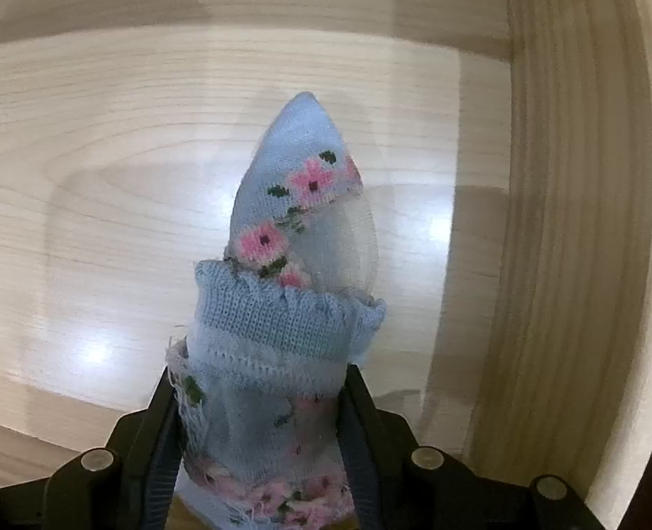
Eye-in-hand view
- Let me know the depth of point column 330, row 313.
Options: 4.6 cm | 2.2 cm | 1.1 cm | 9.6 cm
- 9.6 cm
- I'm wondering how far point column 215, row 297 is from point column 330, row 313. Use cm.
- 2.6 cm.
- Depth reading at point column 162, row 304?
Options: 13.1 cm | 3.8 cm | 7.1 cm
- 13.1 cm
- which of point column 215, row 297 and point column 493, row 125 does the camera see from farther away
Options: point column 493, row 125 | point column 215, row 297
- point column 493, row 125
